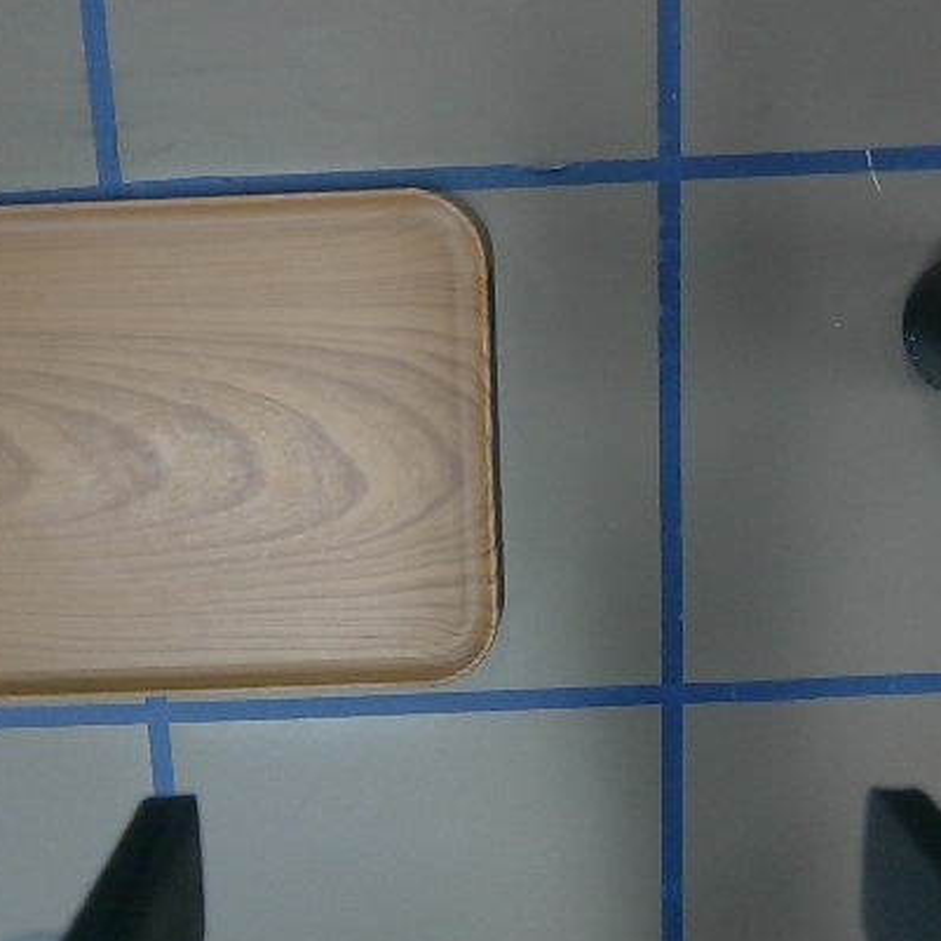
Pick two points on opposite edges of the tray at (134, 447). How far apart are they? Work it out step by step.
Physical size ≈ 22.4 cm
Edges: (130, 202), (150, 687)
Apparent size = √((150 - 130)² + (687 - 202)²) = 485 px
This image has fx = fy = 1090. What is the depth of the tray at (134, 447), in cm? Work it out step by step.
Depth = focal length × physical size / apparent size = 1090 × 22.4 / 485 = 50.3 cm
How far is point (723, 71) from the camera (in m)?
0.46
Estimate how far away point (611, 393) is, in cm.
48.7
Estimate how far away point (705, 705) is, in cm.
51.2
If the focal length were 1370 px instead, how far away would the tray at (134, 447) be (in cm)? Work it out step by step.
Depth = focal length × physical size / apparent size = 1370 × 22.4 / 485 = 63.3 cm
